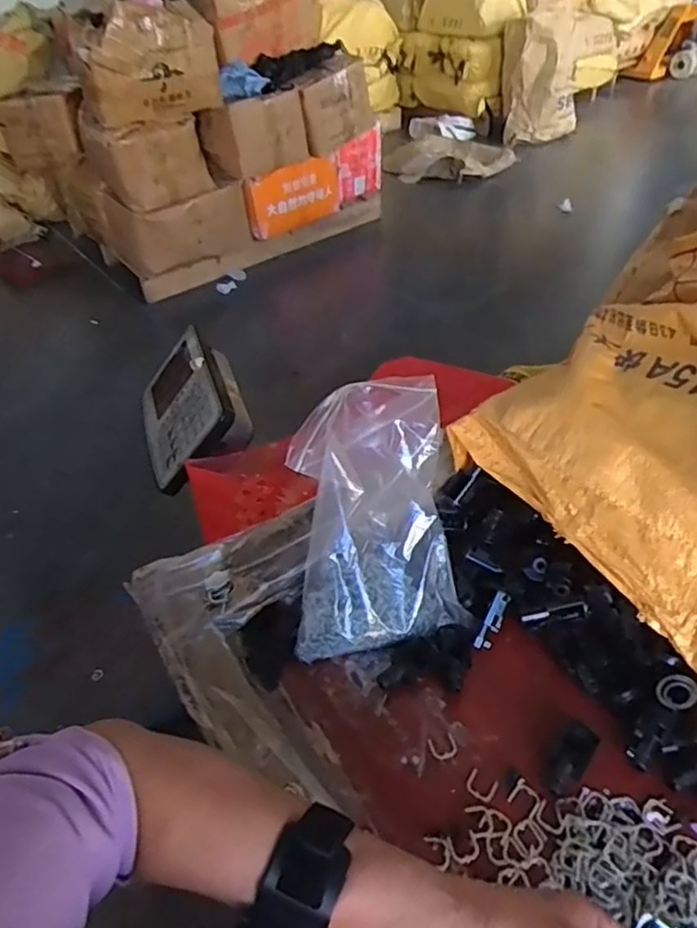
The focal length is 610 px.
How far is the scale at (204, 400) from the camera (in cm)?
89.1
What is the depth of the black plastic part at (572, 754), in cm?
42.7
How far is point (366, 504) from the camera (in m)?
0.457
